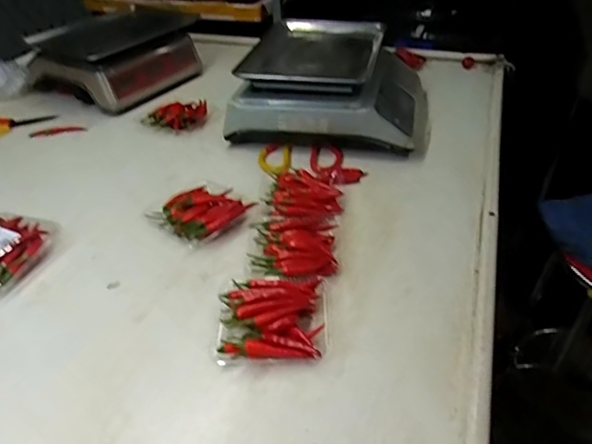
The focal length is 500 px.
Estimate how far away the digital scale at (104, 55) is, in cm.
113.3
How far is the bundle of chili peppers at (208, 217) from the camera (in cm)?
72.5
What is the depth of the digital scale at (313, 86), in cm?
97.1
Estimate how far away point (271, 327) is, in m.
0.531
